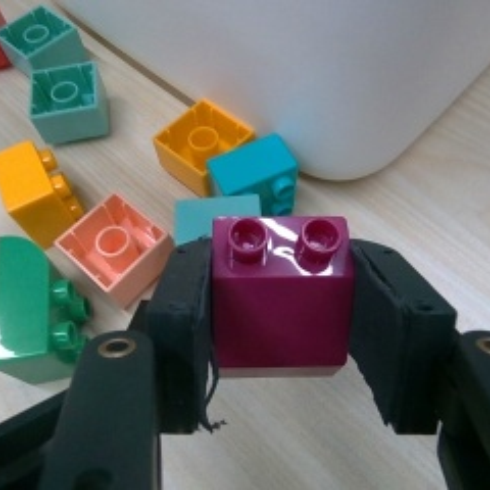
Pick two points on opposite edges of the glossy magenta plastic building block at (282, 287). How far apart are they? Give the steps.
True size ≈ 3.4 cm
Edges: (282, 217), (282, 370)
Apparent size = 370 - 217 = 153 px
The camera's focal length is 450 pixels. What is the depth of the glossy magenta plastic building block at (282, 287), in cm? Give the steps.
Distance = focal length × true size / apparent size = 450 × 3.4 / 153 = 10.0 cm
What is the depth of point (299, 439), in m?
0.152
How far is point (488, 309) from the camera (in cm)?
17.3
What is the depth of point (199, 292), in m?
0.079
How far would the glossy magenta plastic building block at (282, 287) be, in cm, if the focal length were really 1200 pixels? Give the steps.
Distance = focal length × true size / apparent size = 1200 × 3.4 / 153 = 26.7 cm
